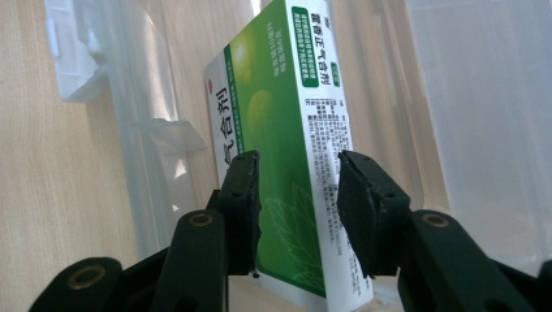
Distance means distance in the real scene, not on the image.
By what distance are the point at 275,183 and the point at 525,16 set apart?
0.945 feet

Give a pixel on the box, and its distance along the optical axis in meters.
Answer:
[287, 150], 0.133 meters

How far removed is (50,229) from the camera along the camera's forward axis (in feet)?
0.618

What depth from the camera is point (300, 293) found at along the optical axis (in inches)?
5.21

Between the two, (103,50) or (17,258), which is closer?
(103,50)

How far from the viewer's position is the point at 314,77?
0.127 metres

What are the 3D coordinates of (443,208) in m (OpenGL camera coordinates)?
(0.136, -0.043, -0.229)

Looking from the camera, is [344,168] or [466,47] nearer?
[344,168]

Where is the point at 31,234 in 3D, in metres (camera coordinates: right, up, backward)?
(-0.162, -0.053, -0.187)

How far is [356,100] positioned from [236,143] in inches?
4.21

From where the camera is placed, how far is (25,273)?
185mm

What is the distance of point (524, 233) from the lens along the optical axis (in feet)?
0.775

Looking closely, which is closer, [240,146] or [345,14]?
[240,146]

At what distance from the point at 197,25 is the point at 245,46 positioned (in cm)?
8.1

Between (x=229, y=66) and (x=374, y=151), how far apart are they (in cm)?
12.7

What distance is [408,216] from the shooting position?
0.233 feet

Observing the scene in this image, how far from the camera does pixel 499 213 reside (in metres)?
0.235

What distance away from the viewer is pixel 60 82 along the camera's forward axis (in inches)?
5.57
